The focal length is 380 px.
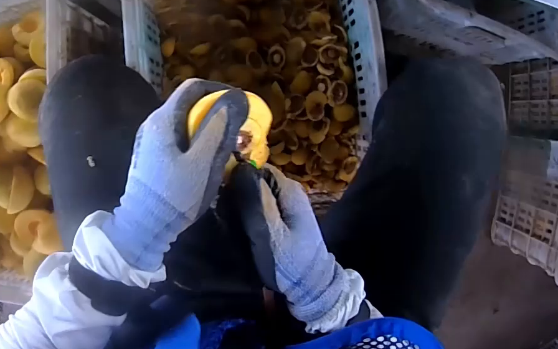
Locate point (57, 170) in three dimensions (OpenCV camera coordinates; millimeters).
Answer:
(-243, -4, 373)

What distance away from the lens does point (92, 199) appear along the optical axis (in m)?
0.37

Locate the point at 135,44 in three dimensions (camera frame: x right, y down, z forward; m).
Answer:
(-0.187, -0.177, 0.469)

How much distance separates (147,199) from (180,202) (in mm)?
22

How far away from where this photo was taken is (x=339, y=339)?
0.905ft

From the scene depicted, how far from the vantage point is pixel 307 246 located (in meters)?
0.28

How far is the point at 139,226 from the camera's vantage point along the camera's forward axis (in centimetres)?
24.0

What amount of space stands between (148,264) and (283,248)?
96 millimetres

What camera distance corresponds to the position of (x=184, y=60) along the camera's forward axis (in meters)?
0.61

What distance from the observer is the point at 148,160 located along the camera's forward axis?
24.5 centimetres

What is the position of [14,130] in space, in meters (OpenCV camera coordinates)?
(-0.380, -0.064, 0.456)

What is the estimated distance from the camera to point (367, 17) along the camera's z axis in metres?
0.49

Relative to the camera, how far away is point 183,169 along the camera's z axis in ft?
0.79

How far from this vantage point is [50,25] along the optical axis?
0.45 meters
